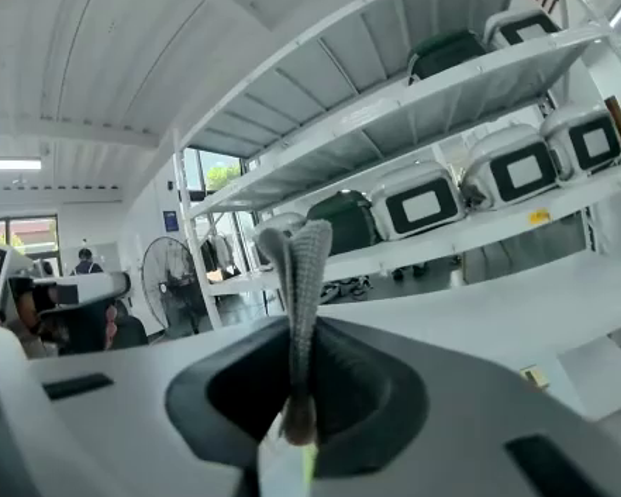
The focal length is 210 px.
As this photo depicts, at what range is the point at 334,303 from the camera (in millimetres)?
2507

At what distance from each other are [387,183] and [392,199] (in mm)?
61

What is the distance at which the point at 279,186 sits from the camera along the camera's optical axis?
1.126 meters

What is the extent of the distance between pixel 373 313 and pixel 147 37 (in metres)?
2.527

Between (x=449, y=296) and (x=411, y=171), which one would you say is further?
(x=449, y=296)

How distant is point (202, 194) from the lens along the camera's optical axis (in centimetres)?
476.5

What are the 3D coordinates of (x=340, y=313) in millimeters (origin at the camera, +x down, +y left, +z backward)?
(393, -178, -1278)

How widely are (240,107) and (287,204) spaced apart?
2.417 feet

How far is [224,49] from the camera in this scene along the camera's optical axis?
1.284 meters

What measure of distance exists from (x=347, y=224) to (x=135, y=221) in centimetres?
400.2

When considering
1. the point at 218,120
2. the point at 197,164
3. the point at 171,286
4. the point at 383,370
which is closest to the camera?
the point at 383,370

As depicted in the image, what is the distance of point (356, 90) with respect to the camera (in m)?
1.011

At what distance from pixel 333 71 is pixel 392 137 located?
45.3 cm

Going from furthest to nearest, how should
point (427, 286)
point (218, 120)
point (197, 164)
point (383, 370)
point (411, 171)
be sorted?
point (197, 164), point (427, 286), point (218, 120), point (411, 171), point (383, 370)

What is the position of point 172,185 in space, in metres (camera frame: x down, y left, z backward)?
(-1.274, 2.984, -3.890)

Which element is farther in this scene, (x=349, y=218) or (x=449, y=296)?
(x=449, y=296)

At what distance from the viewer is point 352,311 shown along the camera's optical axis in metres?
1.245

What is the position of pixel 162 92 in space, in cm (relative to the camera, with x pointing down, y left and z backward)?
(-152.5, 151.8, -148.9)

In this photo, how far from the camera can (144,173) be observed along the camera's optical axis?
2.476 meters

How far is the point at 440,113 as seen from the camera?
65.4cm

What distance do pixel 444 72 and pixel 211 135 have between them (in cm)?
118.7

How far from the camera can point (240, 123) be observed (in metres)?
1.037

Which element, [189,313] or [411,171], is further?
[189,313]
